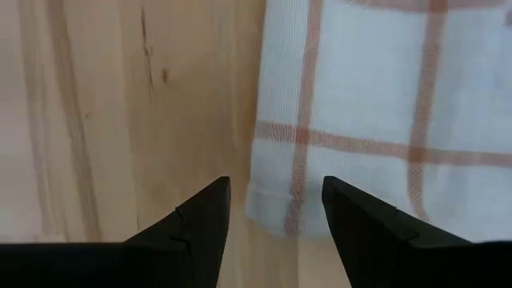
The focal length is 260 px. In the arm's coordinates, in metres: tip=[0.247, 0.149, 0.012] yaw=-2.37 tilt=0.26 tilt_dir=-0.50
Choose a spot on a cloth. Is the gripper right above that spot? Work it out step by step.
Cloth: at (385, 100)
Spot straight below the gripper: (279, 180)
Gap right in the image ~ 0.050 m
Gap up in the image ~ 0.039 m
Image right, in the arm's axes = (cos(yaw), sin(yaw)) = (cos(-2.37), sin(-2.37)) = (-0.717, -0.697)
Image up, in the arm's axes = (-sin(yaw), cos(yaw)) = (0.697, -0.717)
Move = gap right * image right + gap up * image up = 0.050 * (-0.717, -0.697) + 0.039 * (0.697, -0.717) = (-0.009, -0.063) m
New position = tip + move = (0.247, 0.149) + (-0.009, -0.063) = (0.238, 0.086) m
Length of the move = sqrt((-0.009)**2 + (-0.063)**2) = 0.064 m
Lined up (within 0.02 m)? 0.064 >= 0.02, so no
